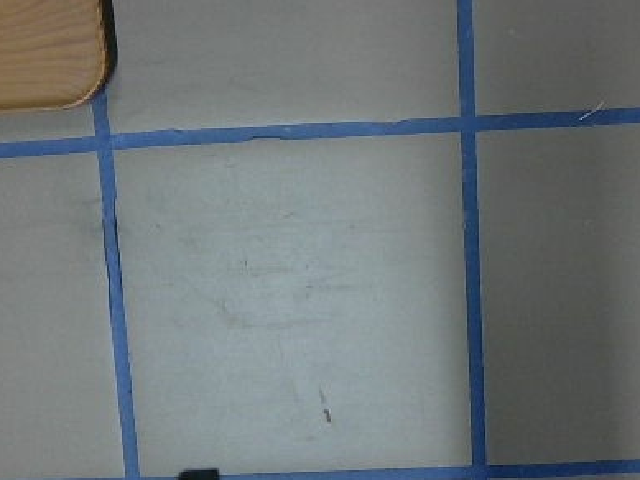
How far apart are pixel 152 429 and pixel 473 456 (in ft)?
0.730

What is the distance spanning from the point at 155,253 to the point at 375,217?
0.151 m

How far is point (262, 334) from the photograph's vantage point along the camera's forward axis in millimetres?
527

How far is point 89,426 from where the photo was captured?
21.72 inches

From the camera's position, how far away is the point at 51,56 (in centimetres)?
50.9

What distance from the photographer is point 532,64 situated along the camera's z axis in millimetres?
477

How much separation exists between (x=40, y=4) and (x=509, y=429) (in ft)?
1.379

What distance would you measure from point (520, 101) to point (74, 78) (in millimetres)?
291

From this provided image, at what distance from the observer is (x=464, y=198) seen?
496 millimetres

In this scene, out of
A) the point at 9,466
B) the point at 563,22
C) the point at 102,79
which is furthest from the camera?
the point at 9,466

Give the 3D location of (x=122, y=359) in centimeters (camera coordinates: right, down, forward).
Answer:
(-13.4, 8.1, 54.1)

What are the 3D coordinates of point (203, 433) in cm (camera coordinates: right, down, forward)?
(-8.0, 13.3, 54.3)

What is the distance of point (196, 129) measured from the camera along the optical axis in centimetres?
51.0

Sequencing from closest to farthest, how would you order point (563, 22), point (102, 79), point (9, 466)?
1. point (563, 22)
2. point (102, 79)
3. point (9, 466)

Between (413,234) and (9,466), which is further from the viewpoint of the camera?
(9,466)

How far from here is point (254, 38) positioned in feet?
1.627

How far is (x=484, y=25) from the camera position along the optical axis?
47.7 centimetres

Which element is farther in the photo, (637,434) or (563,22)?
(637,434)

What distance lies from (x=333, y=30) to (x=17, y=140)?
22.3 centimetres

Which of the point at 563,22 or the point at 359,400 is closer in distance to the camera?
the point at 563,22

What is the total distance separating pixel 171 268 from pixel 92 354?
82mm

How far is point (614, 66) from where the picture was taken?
47.1 cm

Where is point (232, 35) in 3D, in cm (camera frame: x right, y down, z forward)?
(-5.6, -13.3, 49.7)
